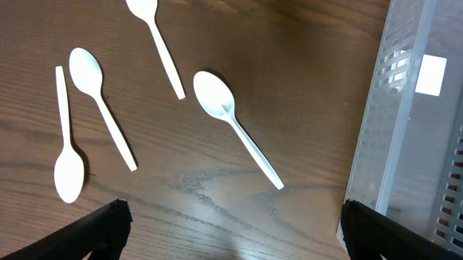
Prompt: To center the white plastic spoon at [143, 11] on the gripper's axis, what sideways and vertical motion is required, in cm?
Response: The gripper should go 11.0 cm to the left and 7.7 cm up.

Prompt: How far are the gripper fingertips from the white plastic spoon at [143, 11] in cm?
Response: 28.2 cm, roughly.

